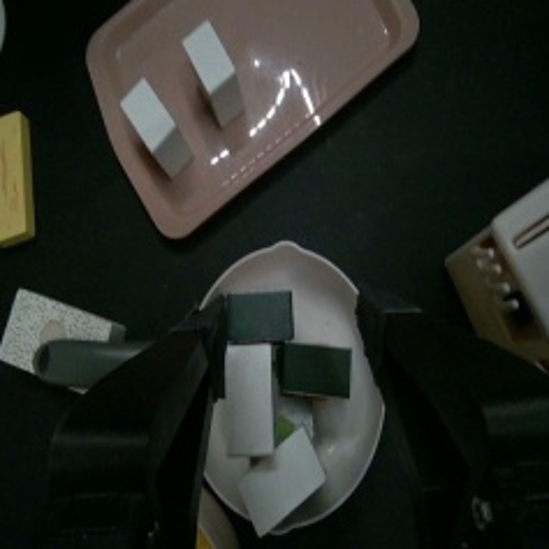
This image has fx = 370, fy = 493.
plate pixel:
column 330, row 63
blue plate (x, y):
No blue plate visible.
